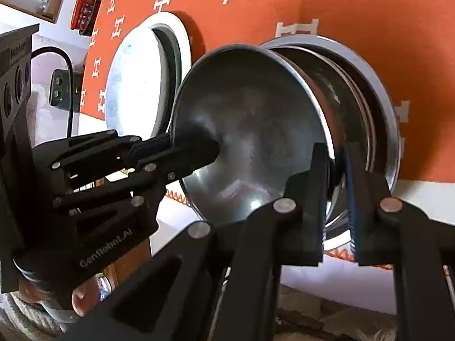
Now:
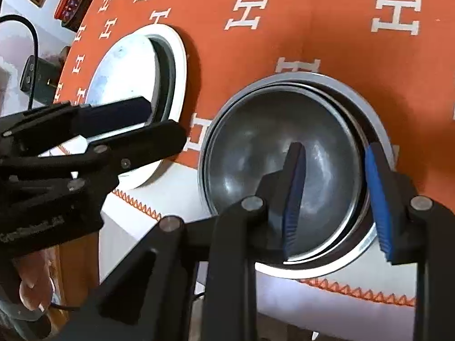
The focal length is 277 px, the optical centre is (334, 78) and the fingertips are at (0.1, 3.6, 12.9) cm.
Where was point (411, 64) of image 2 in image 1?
[414, 10]
